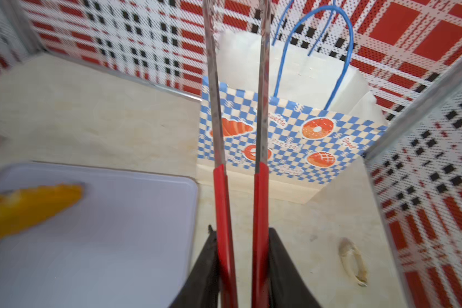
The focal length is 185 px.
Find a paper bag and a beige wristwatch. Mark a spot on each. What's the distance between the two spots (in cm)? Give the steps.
Paper bag: at (289, 138), depth ≈ 29.3 cm
Beige wristwatch: at (352, 260), depth ≈ 38.9 cm
Gap across the image ≈ 28.8 cm
Depth gap = 38.9 - 29.3 = 9.6 cm
Total distance = sqrt(gap across the image^2 + depth gap^2) = sqrt(28.8^2 + 9.6^2) = 30.4 cm
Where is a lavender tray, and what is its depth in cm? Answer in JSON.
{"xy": [118, 234], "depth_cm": 34.1}
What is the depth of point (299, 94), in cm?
41.1
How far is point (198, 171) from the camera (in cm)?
40.5
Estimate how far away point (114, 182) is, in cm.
39.8
